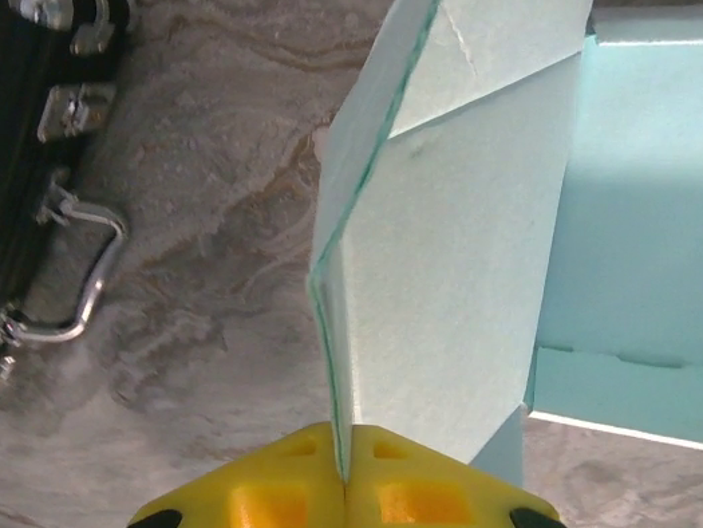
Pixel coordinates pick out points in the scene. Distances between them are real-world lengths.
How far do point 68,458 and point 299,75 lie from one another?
32.2cm

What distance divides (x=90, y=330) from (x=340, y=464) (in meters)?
0.297

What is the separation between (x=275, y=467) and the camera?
0.074m

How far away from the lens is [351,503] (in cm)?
6.5

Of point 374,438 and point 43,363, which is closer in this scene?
point 374,438

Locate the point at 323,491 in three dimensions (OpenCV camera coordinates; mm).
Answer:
(-4, 30, 69)

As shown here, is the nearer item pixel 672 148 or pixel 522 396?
pixel 672 148

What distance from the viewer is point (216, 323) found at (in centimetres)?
29.7

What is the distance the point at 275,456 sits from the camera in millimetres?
78

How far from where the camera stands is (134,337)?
315 millimetres

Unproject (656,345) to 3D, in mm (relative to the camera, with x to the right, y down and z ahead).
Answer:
(133, 35, 232)

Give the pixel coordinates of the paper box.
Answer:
(463, 272)

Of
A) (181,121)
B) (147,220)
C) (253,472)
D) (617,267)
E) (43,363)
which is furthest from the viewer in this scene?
(43,363)

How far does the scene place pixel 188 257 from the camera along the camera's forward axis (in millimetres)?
285

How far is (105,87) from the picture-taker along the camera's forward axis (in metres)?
0.237

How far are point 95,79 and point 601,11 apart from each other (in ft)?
0.688

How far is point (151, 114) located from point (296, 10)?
0.297 feet

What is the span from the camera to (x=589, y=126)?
0.201 metres
